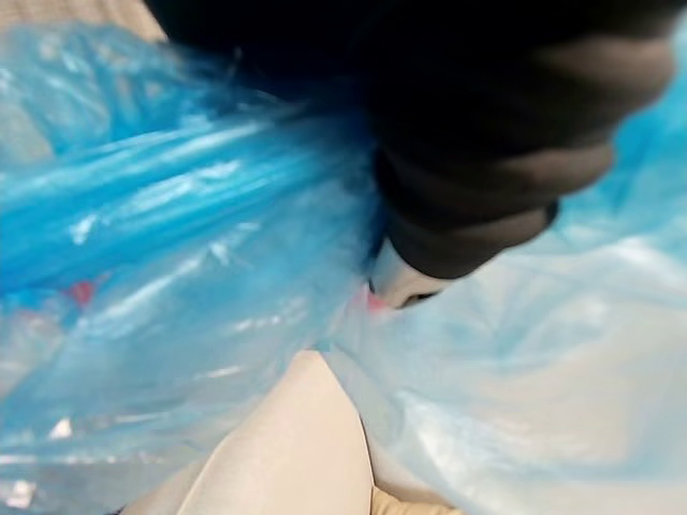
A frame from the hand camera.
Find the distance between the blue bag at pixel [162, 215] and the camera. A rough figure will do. Approximately 69 millimetres.
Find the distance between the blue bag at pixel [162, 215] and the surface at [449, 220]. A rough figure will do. Somewhere around 63 millimetres.
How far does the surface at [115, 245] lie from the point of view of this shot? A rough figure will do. It's roughly 69 millimetres from the lens.
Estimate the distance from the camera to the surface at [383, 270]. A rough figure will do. About 96 millimetres.
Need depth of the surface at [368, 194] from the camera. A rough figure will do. Its depth is about 87 millimetres.
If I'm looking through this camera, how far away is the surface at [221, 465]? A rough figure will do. Looks like 483 millimetres.
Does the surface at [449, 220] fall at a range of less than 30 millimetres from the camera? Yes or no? no
